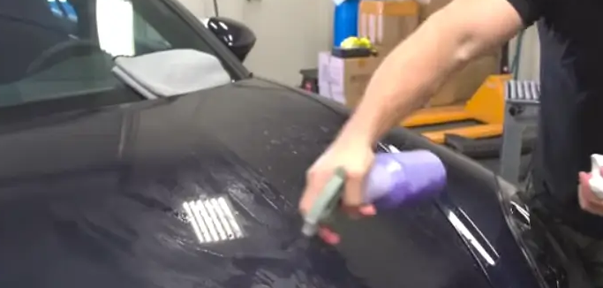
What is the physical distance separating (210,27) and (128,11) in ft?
1.28

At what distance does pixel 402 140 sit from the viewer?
5.07 feet

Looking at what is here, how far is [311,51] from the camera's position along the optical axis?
19.0 ft

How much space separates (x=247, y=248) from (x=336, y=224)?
6.4 inches

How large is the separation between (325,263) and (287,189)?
225mm

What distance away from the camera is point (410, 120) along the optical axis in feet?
15.3

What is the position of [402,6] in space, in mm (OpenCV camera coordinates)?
(666, -909, 4989)

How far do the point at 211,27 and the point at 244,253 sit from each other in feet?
4.28

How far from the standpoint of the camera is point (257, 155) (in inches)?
54.7

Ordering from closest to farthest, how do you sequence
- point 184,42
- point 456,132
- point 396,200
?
1. point 396,200
2. point 184,42
3. point 456,132

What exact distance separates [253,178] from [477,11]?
0.46 metres

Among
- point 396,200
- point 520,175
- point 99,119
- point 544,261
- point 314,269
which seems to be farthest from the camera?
point 520,175

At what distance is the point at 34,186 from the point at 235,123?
17.9 inches

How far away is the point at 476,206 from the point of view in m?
1.30

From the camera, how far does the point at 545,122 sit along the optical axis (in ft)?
5.05

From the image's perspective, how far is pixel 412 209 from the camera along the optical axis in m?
1.23

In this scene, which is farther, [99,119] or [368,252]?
[99,119]

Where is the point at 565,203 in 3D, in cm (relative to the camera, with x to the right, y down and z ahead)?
(54, 12, 152)

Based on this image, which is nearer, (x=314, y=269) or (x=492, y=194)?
(x=314, y=269)

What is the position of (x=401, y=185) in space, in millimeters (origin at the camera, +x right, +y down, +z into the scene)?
(117, 49, 881)

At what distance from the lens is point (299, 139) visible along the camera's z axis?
1.48 meters

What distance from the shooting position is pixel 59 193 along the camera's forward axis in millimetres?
1194

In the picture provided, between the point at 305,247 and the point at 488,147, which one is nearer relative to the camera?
the point at 305,247
